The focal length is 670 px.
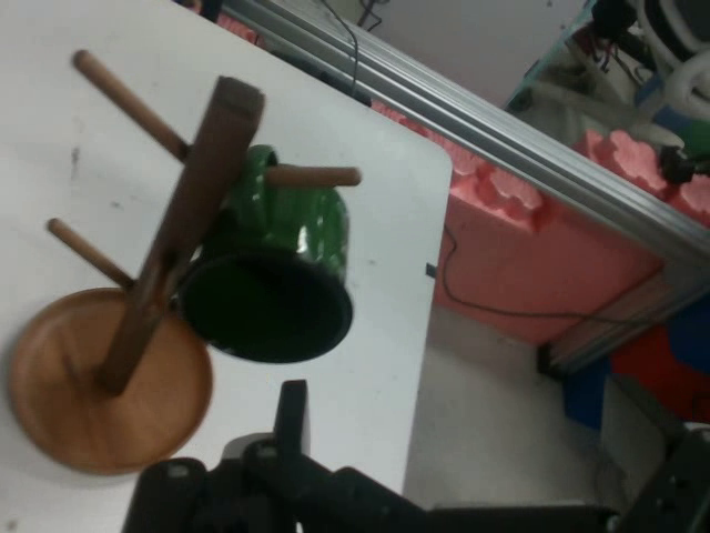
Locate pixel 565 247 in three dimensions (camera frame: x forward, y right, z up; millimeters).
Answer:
(1310, 407, 37)

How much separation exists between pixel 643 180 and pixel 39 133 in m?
0.994

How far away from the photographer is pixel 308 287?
0.373m

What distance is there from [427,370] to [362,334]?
2.600 ft

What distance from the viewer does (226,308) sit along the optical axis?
0.377 metres

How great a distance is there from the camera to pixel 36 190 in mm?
591

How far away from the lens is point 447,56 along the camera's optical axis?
1210 mm

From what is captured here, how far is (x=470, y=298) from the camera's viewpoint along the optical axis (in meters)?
1.490

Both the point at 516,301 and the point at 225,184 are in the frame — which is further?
the point at 516,301

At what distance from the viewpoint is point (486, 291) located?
146.2cm

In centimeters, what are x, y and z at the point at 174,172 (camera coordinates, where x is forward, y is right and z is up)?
(67.0, -18.0, 9.3)

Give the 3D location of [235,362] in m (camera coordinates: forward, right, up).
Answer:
(0.590, -0.105, -0.085)

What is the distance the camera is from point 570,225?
126.0 centimetres

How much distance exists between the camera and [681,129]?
7.754ft

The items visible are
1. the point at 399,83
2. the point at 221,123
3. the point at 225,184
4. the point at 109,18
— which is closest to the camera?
the point at 221,123

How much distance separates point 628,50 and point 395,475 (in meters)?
2.589

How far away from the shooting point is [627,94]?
254.2 centimetres

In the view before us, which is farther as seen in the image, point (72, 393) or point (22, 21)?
point (22, 21)

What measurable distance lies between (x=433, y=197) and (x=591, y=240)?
1.914ft

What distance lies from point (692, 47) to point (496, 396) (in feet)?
3.245

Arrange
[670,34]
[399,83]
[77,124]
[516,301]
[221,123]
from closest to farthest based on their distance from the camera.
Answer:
1. [221,123]
2. [77,124]
3. [399,83]
4. [516,301]
5. [670,34]

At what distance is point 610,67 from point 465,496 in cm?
193.3

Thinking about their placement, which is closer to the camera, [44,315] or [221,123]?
[221,123]
